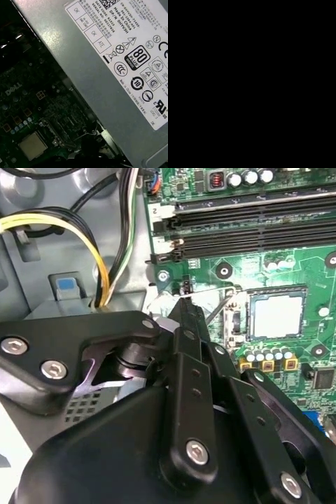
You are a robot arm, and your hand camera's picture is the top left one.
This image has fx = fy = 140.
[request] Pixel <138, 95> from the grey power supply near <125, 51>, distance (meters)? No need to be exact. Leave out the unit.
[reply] 0.02
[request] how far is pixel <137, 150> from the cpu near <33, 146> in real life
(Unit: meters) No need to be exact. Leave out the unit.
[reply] 0.17
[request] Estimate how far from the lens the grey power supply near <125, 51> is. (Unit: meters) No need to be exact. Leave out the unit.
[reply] 0.07
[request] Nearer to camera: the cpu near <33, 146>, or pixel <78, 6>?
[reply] pixel <78, 6>
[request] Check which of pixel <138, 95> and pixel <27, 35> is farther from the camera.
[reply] pixel <27, 35>
